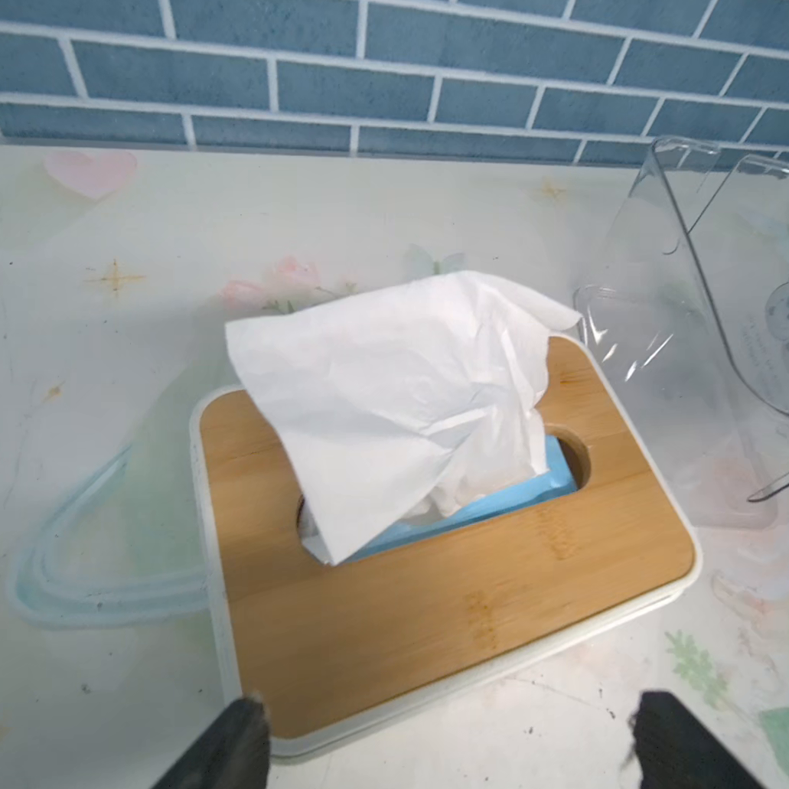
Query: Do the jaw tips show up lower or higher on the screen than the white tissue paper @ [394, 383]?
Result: The jaw tips are lower in the camera image.
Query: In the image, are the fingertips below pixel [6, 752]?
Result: No.
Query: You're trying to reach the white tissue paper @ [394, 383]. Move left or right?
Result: For alignment with the white tissue paper @ [394, 383], the direction of travel is left.
